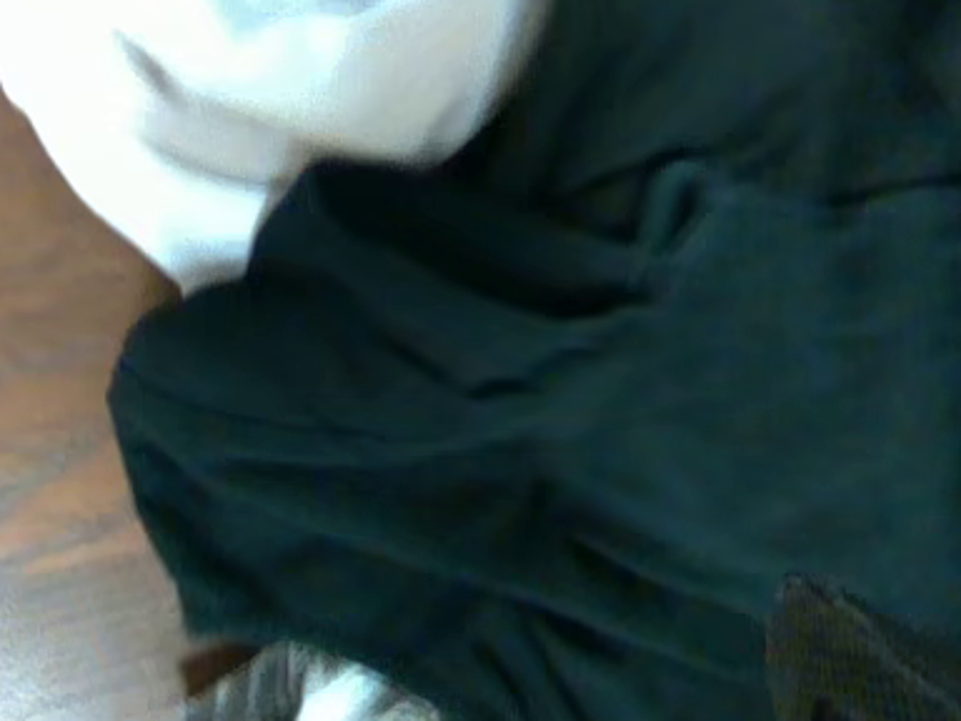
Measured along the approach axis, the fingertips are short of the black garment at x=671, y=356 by 12.3 cm.
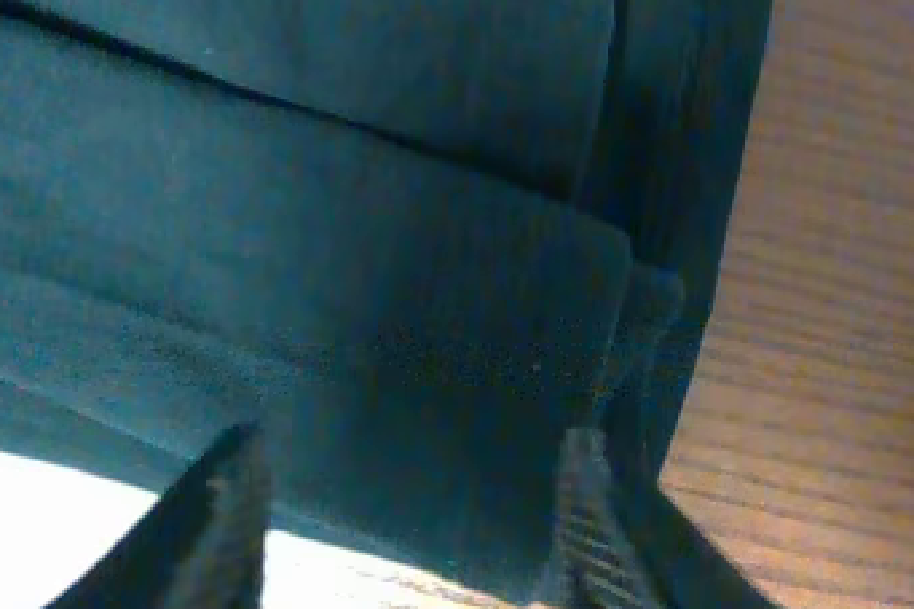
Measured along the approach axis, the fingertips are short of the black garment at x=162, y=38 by 6.5 cm.
